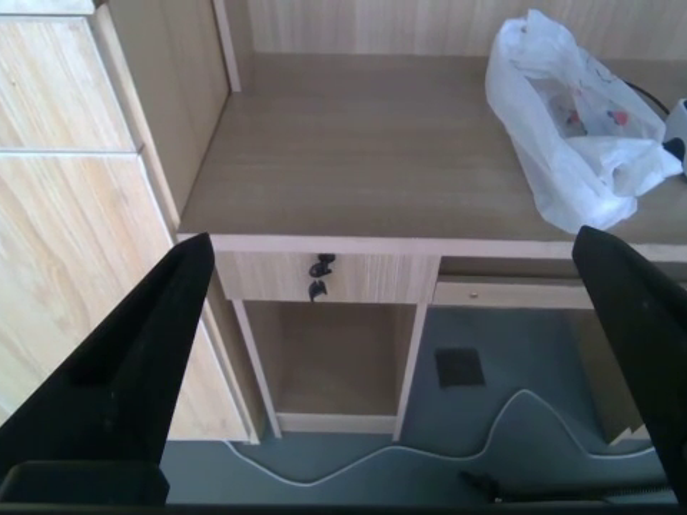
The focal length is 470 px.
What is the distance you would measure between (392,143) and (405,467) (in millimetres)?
735

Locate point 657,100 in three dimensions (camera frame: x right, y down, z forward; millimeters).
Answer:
(513, -255, 762)

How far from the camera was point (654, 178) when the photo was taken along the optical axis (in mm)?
482

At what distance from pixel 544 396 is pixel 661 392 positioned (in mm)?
1184

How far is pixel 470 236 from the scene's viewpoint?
0.560 m

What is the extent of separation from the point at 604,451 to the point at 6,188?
1235 mm

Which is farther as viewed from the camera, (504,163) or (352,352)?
(352,352)

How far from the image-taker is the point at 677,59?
850mm

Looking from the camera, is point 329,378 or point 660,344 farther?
point 329,378

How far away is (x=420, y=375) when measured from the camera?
1.180m

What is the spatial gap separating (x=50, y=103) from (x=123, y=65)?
79 millimetres

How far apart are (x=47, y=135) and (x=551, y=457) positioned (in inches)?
44.41

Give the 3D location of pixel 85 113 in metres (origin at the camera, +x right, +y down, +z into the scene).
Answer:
(-0.241, -0.134, 0.441)

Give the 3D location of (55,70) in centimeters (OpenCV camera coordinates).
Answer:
(-25.0, -16.2, 41.1)

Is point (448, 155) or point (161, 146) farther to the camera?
point (448, 155)

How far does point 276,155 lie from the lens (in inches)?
26.01

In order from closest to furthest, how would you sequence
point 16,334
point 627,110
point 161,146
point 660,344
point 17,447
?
point 17,447 → point 660,344 → point 161,146 → point 627,110 → point 16,334

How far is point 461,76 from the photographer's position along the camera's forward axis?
0.811 metres

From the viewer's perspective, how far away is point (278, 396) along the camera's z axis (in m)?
1.021

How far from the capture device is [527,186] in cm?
62.1

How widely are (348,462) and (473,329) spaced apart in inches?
18.88

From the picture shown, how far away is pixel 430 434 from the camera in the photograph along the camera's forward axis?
1086 millimetres

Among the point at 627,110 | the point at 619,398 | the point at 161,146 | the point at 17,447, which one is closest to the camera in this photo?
the point at 17,447
